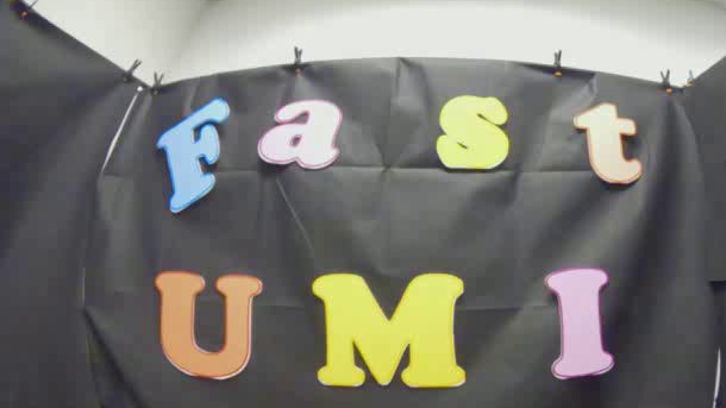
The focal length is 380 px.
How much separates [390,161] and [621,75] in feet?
2.542

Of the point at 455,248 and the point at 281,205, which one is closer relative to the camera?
the point at 455,248

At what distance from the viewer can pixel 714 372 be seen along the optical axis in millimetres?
537

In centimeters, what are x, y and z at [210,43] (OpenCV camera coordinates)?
(-65.7, -73.0, 129.4)

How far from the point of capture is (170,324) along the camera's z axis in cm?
90.8

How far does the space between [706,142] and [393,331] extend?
1.007m

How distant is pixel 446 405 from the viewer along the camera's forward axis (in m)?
0.738

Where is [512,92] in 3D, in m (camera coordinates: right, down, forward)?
(0.385, -0.367, 0.963)

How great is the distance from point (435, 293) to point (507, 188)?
33.7 cm

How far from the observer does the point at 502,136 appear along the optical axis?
3.019 ft

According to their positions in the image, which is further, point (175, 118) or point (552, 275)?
point (175, 118)

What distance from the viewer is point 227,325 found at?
0.885 m

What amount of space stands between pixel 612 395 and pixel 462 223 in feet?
2.015

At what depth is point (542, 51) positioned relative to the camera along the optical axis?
39.83 inches

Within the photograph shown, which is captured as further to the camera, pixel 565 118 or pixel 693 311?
pixel 565 118

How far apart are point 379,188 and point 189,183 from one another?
561 mm

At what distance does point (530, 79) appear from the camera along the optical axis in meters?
0.975

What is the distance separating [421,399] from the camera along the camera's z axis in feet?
2.473

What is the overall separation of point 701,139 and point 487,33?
746 mm

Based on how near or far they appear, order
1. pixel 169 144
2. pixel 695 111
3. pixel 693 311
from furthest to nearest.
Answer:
1. pixel 169 144
2. pixel 695 111
3. pixel 693 311

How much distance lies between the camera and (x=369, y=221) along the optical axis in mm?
898

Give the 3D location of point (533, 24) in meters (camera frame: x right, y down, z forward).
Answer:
(0.501, -0.717, 1.060)

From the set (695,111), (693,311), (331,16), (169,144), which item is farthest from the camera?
(331,16)
